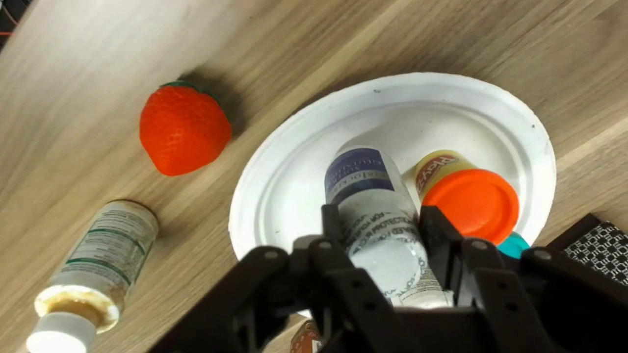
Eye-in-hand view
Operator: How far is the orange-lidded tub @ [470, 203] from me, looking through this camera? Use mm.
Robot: about 186 millimetres
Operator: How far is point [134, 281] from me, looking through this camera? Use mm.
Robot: about 215 millimetres
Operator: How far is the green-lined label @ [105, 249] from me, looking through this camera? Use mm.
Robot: about 206 millimetres
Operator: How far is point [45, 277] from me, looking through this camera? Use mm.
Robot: about 281 millimetres
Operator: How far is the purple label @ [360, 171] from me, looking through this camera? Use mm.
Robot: about 187 millimetres
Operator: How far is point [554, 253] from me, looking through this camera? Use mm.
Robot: about 119 millimetres
